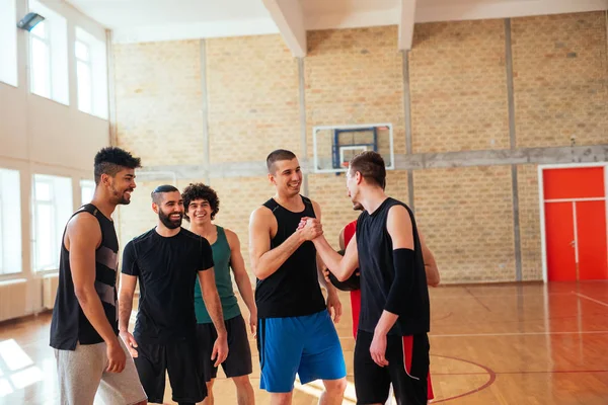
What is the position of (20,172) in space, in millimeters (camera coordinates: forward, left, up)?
(11195, 4870, 514)

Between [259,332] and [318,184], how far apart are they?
10638 mm

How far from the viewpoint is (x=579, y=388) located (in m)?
5.15

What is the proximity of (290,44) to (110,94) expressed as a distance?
4.42m

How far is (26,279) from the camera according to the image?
37.3 ft

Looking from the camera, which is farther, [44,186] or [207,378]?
[44,186]

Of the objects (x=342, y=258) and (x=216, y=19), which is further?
(x=216, y=19)

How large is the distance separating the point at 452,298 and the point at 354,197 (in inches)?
369

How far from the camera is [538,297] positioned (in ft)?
37.6

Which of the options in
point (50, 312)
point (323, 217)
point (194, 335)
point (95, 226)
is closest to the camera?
point (95, 226)

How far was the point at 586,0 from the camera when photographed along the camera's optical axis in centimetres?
1368

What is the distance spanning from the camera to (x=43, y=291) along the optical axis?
38.8 ft

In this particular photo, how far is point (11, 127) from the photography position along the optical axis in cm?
1102

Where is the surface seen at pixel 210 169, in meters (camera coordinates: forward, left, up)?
(14.40, 2.07, 0.73)

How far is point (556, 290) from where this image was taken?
40.8ft

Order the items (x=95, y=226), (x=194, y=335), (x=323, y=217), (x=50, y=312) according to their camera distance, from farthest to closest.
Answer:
1. (x=323, y=217)
2. (x=50, y=312)
3. (x=194, y=335)
4. (x=95, y=226)

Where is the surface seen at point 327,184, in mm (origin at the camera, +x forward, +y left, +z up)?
(14148, -517, 385)

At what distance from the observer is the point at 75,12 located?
13.5 meters

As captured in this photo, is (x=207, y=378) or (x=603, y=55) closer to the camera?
(x=207, y=378)

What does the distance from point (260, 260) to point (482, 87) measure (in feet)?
38.0

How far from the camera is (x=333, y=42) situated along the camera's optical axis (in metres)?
14.2

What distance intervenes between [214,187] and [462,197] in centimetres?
540

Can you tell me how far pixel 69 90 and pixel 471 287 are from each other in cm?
915
